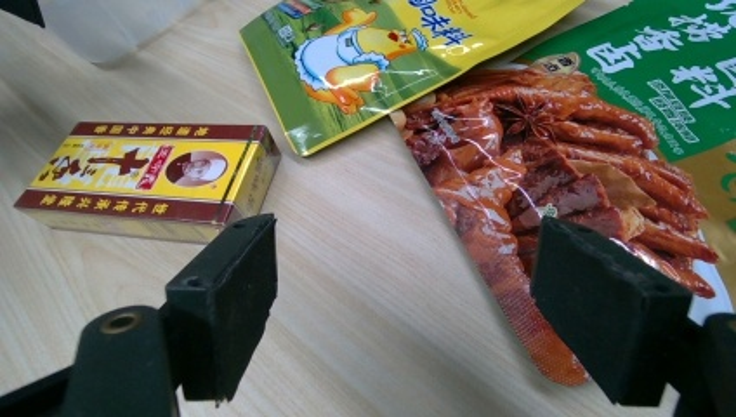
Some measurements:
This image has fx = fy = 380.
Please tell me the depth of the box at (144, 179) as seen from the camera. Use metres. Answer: 0.18m
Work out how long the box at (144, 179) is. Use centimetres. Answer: 12cm
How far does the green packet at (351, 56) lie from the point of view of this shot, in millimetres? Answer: 208mm
